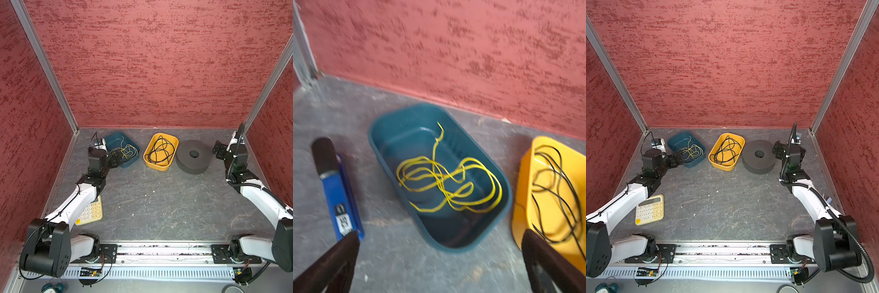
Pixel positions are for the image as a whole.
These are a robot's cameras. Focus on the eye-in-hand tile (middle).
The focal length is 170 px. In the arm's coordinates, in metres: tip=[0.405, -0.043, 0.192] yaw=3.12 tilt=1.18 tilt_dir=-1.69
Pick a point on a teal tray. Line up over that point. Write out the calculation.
Teal tray: pixel (504, 182)
Going straight down, the gripper lands at: (408, 273)
Error right in the picture ≈ 0.141 m
Error up in the picture ≈ 0.111 m
Picture right, in the arm's axes = (cos(yaw), sin(yaw)) = (cos(3.12), sin(3.12)) = (-1.000, 0.022)
Picture up, in the arm's axes = (-sin(yaw), cos(yaw)) = (-0.022, -1.000)
Move = error right × picture right + error up × picture up = 0.141 × (-1.000, 0.022) + 0.111 × (-0.022, -1.000) = (-0.143, -0.108) m
New position = tip + move = (0.405, -0.043) + (-0.143, -0.108) = (0.262, -0.151) m
Distance to move = √((-0.143)² + (-0.108)²) = 0.179 m
Already lined up (within 0.02 m)? 0.179 ≥ 0.02, so no
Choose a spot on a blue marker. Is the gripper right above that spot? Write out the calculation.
Blue marker: pixel (337, 193)
Going straight down, the gripper lands at: (408, 273)
Error right in the picture ≈ -0.110 m
Error up in the picture ≈ 0.079 m
Picture right, in the arm's axes = (cos(yaw), sin(yaw)) = (cos(3.12), sin(3.12)) = (-1.000, 0.022)
Picture up, in the arm's axes = (-sin(yaw), cos(yaw)) = (-0.022, -1.000)
Move = error right × picture right + error up × picture up = -0.110 × (-1.000, 0.022) + 0.079 × (-0.022, -1.000) = (0.108, -0.081) m
New position = tip + move = (0.405, -0.043) + (0.108, -0.081) = (0.513, -0.124) m
Distance to move = √(0.108² + (-0.081)²) = 0.135 m
Lined up (within 0.02 m)? 0.135 ≥ 0.02, so no
